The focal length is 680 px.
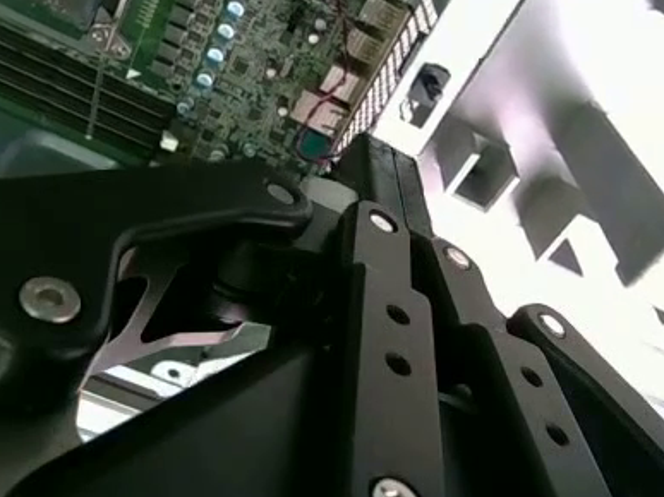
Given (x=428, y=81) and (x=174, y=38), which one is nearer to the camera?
(x=428, y=81)

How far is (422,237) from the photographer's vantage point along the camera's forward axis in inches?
5.09

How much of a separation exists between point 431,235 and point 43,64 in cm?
29.6

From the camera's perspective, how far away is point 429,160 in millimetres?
397

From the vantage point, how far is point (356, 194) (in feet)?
0.45

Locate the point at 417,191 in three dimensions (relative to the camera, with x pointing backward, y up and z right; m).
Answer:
(-0.149, 0.013, 0.019)

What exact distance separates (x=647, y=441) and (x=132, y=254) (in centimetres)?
7.7

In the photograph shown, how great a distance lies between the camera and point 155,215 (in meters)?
0.10

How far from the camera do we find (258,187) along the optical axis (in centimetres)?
11.3

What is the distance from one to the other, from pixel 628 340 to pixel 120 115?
0.36m

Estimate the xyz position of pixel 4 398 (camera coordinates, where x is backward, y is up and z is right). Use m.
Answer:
(-0.071, -0.016, -0.034)

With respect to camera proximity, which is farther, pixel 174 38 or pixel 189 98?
pixel 189 98

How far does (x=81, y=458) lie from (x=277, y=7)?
30.5cm

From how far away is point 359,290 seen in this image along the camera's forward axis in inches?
3.79

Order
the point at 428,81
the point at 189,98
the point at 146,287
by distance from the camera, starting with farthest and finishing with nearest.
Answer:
1. the point at 189,98
2. the point at 428,81
3. the point at 146,287

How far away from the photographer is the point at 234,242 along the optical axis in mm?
107

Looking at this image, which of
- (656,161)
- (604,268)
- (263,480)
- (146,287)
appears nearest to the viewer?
(263,480)

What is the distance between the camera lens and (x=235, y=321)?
11.2 cm

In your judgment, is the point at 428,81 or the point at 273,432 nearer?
the point at 273,432

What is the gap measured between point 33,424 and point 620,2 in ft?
1.16

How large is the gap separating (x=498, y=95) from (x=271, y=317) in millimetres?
294

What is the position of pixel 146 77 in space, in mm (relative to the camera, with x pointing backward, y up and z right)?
(-357, 91, -99)

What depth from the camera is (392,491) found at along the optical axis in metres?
0.07
